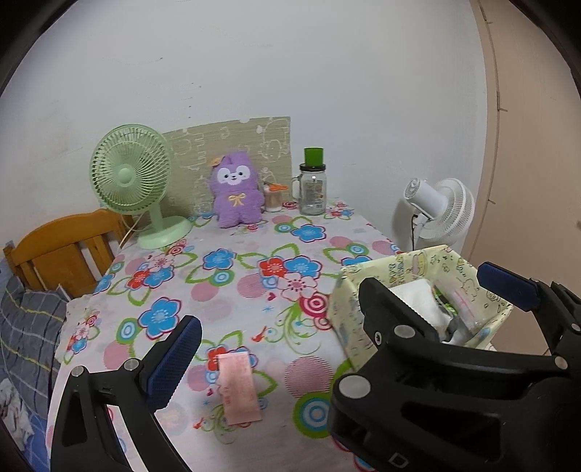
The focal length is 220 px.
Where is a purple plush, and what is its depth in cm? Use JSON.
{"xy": [237, 196], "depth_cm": 55.9}
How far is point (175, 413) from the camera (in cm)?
18.5
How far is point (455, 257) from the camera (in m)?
0.268
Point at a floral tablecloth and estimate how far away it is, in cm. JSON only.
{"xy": [235, 269], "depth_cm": 42.4}
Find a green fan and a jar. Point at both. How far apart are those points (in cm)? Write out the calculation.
Green fan: pixel (135, 185), depth ≈ 38.3 cm
Jar: pixel (312, 189), depth ≈ 58.7 cm
Offset in the image plane ≈ 39.6 cm
Depth offset = 58.7 - 38.3 = 20.4 cm
Total distance = √(offset in the image plane² + depth offset²) = √(39.6² + 20.4²) = 44.5 cm
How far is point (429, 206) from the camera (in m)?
0.675
